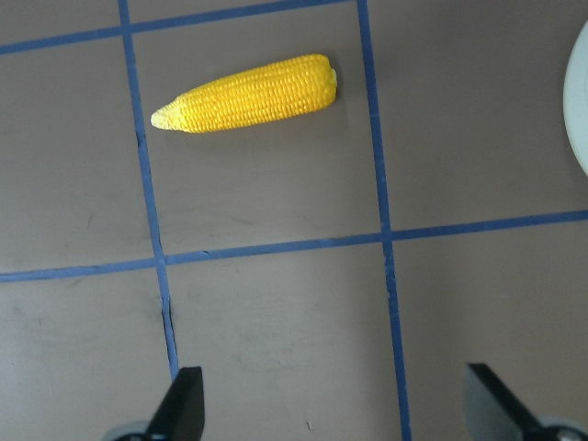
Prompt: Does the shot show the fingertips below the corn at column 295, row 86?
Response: Yes.

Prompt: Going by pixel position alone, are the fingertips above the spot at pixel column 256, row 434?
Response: Yes.

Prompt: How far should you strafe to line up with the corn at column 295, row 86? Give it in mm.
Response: 14 mm to the left.

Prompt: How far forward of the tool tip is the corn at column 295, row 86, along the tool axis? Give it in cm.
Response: 23.6 cm.

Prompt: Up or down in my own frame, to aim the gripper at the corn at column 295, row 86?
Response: Up.

